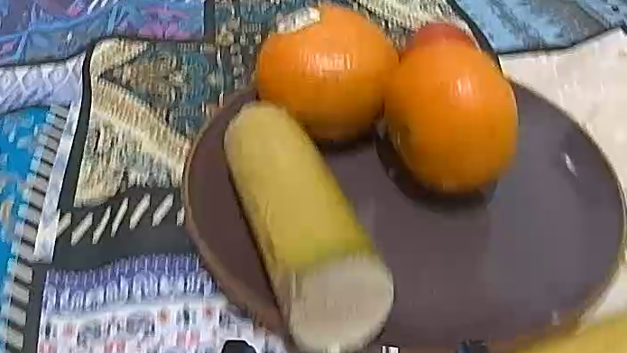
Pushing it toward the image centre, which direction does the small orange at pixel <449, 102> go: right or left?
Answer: left
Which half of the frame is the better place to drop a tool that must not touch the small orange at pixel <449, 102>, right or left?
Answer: left
